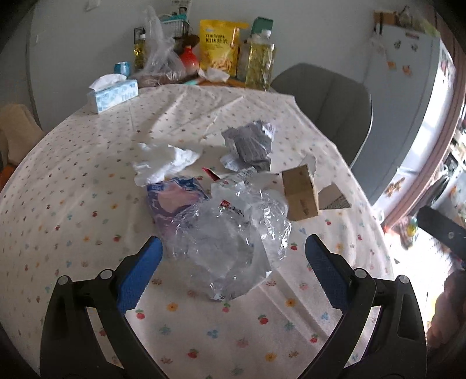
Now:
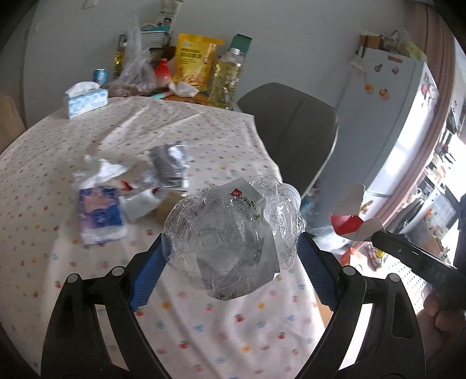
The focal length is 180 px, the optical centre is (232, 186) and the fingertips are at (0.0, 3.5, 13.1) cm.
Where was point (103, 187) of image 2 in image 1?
[178, 179]
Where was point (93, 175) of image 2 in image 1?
[165, 165]
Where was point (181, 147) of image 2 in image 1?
[271, 126]
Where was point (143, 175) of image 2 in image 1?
[222, 160]
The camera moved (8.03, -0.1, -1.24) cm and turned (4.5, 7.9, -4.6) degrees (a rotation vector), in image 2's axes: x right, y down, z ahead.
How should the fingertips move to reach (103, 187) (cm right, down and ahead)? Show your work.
In image 1: (178, 179)
Lens distortion: too large to triangulate
Depth ≈ 17.6 cm
Right of the camera ≈ -15.6 cm
Down from the camera ≈ 0.2 cm
From the fingertips = (right, down, depth) − fingertips = (-15.6, 0.2, 17.6) − (0.0, 3.5, 13.1) = (-15.6, -3.3, 4.5) cm
If I closed now, would that point be between the fingertips? no
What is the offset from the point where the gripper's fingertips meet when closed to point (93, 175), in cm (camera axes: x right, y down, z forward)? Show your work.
In image 1: (165, 165)
Lens distortion: too large to triangulate
Depth ≈ 16.4 cm
Right of the camera ≈ -16.4 cm
Down from the camera ≈ -1.3 cm
From the fingertips = (right, down, depth) − fingertips = (-16.4, -1.3, 16.4) − (0.0, 3.5, 13.1) = (-16.4, -4.8, 3.3) cm
If I closed now, would that point be between the fingertips? no
